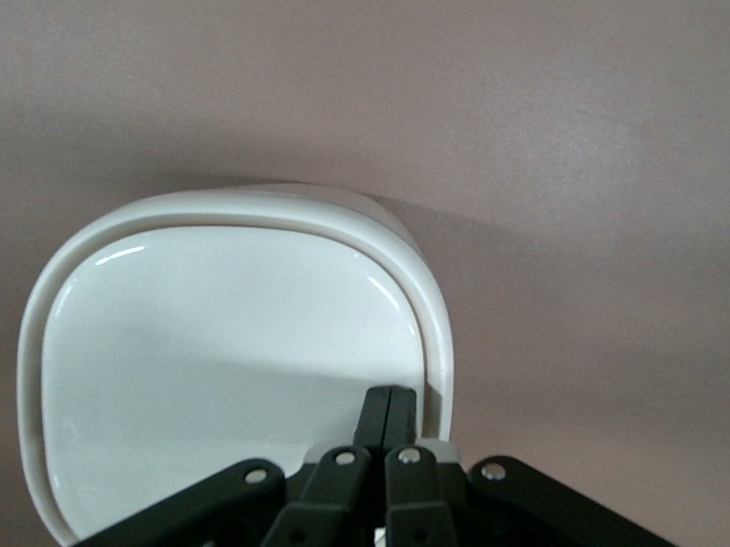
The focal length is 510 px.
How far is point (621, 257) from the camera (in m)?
0.291
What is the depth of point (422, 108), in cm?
26.9
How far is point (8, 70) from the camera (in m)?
0.254
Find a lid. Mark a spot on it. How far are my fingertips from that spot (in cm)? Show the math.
Where the fingertips would meet: at (395, 406), depth ≈ 15.5 cm
Lid: at (208, 330), depth ≈ 14.9 cm
Ahead = object depth − fingertip depth = 14.9 − 15.5 = -0.6 cm
Right of the fingertips ≈ -5.5 cm
Down from the fingertips ≈ -2.4 cm
Distance = √(ahead² + right² + down²) = √((-0.6)² + (-5.5)² + (-2.4)²) = 6.0 cm
